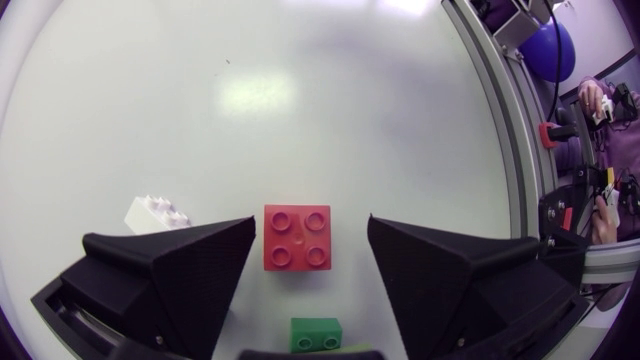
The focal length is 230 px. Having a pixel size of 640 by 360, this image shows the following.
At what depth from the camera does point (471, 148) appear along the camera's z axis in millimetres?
169

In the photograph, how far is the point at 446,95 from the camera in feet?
0.583

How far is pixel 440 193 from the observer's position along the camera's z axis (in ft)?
0.513

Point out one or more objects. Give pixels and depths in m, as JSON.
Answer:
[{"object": "white table", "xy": [250, 95], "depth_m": 0.156}]

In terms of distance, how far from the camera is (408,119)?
0.166m

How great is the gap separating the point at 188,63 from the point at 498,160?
0.995 ft

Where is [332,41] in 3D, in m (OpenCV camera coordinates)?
(0.020, -0.103, 0.174)

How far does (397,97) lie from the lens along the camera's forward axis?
16.9 cm

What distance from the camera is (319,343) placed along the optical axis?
0.106m

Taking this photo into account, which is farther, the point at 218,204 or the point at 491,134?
the point at 491,134

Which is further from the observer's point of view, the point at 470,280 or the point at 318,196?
the point at 318,196

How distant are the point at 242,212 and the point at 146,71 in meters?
0.152

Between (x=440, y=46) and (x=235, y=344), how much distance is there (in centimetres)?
32.9

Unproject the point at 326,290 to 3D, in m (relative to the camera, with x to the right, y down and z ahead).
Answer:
(0.011, 0.085, 0.133)

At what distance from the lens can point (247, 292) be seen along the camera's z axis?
0.418 feet

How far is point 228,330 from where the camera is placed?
119mm

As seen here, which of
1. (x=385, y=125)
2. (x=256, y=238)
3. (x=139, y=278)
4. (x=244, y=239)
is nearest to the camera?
(x=139, y=278)

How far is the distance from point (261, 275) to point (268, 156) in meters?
0.078
